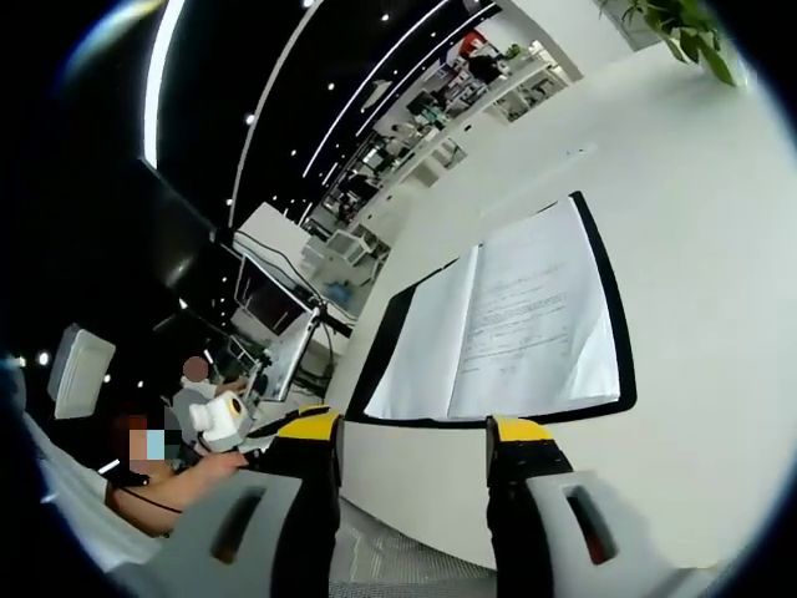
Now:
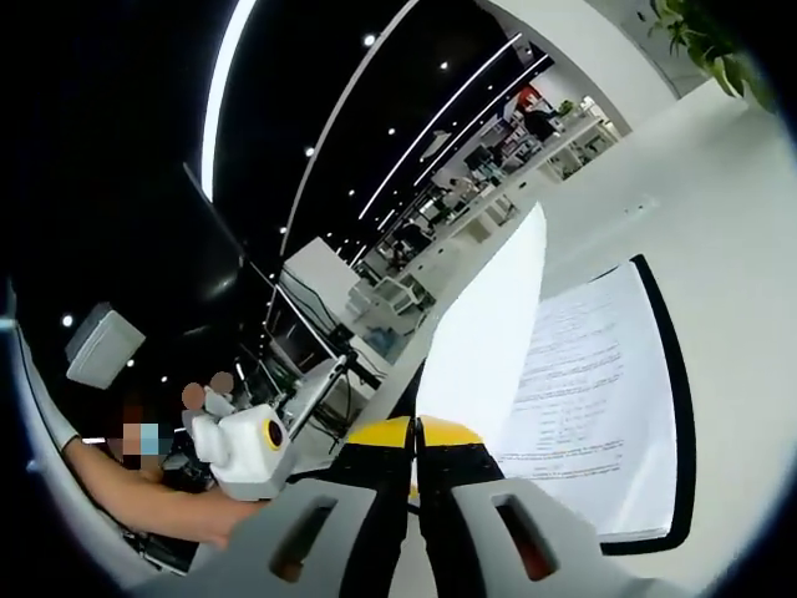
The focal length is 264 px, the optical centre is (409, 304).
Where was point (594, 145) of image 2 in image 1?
[542, 87]
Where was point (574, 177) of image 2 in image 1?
[520, 122]
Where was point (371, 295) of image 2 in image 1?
[324, 251]
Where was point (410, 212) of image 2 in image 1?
[353, 163]
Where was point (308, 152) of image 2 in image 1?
[248, 120]
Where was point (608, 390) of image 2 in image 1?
[552, 299]
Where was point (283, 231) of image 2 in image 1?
[229, 202]
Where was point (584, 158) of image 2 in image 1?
[531, 99]
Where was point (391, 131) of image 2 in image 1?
[331, 86]
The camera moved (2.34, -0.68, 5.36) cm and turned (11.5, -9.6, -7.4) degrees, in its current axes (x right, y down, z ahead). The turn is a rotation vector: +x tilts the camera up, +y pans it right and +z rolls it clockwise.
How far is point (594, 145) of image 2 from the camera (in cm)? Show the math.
Same point in image 1: (542, 87)
Lens distortion: too large to triangulate
Estimated depth ≈ 260.4 cm
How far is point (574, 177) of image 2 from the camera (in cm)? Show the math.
Same point in image 1: (520, 122)
Lens distortion: too large to triangulate
Estimated depth ≈ 70.9 cm
